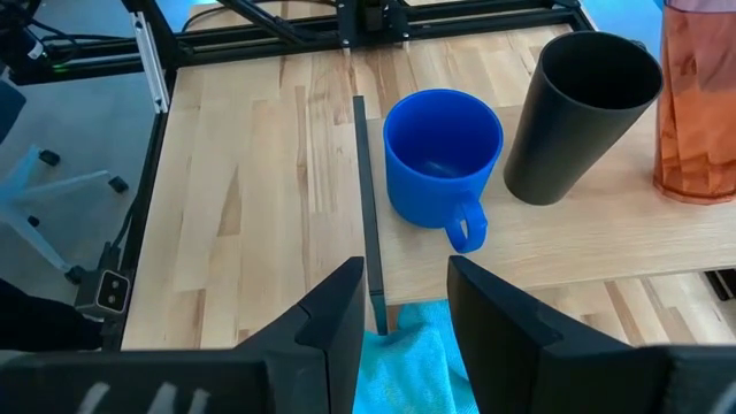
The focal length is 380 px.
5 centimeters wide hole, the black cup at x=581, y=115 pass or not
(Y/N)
N
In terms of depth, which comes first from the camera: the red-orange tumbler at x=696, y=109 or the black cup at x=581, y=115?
the black cup
